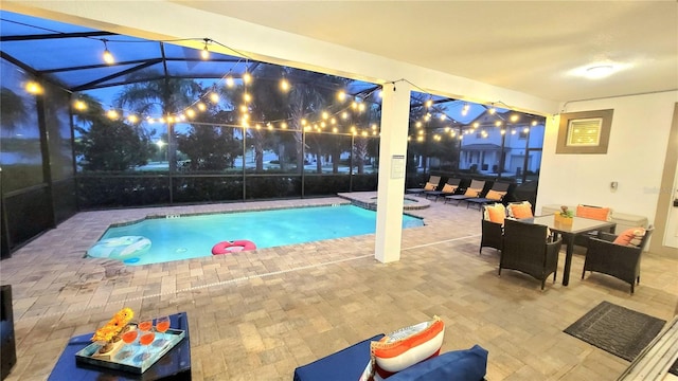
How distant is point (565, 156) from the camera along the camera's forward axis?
6.29 meters

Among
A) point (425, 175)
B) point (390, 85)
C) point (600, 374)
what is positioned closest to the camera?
point (600, 374)

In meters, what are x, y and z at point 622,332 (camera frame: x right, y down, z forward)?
(2.61, 1.31, 2.63)

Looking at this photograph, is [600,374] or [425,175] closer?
[600,374]

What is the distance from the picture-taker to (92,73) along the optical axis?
19.4ft

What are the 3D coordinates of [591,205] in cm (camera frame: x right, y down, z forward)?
(524, 32, 593)

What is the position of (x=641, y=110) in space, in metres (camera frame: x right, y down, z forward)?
(5.50, -1.45, 5.20)

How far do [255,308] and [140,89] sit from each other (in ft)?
23.9

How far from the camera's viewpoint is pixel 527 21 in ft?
8.84

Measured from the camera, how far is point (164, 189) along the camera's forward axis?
7820mm

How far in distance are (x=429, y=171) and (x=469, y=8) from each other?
400 inches

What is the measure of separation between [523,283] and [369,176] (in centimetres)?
795

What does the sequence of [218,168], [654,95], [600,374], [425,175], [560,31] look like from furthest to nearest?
[425,175]
[218,168]
[654,95]
[560,31]
[600,374]

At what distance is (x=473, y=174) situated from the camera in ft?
34.9

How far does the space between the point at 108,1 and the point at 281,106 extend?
22.8ft

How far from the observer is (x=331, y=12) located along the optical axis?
2668 millimetres

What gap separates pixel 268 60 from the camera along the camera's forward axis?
3.27 metres

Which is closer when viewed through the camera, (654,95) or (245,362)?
(245,362)

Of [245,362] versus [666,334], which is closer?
[666,334]

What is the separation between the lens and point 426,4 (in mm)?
2463

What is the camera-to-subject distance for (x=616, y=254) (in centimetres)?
352

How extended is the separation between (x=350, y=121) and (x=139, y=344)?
9.74 meters

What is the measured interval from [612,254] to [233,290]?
4.61m
